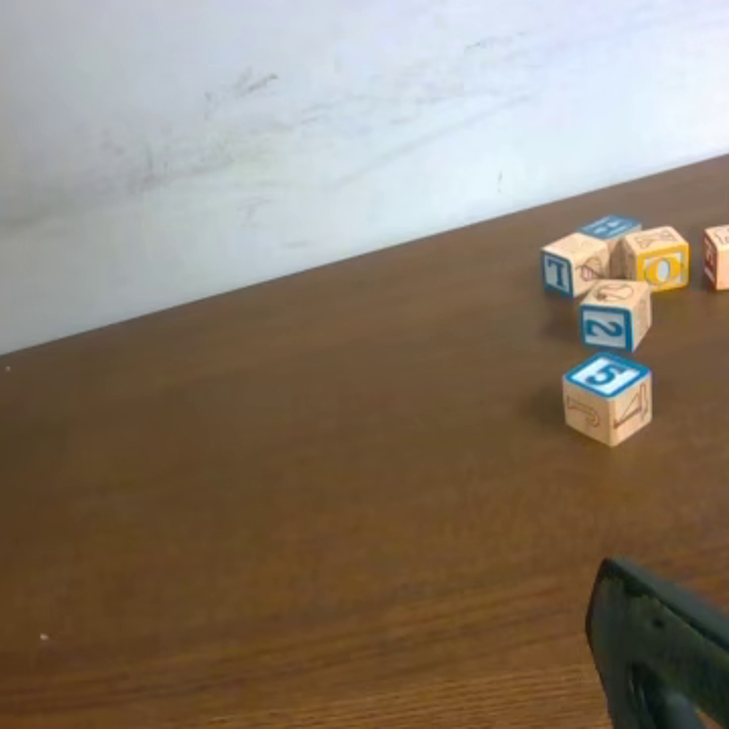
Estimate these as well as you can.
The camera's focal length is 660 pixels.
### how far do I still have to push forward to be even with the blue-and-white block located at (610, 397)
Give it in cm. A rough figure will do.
20 centimetres

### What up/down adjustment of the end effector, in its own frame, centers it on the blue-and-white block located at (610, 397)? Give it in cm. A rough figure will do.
Down by 8 centimetres

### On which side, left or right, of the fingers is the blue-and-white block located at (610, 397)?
Right

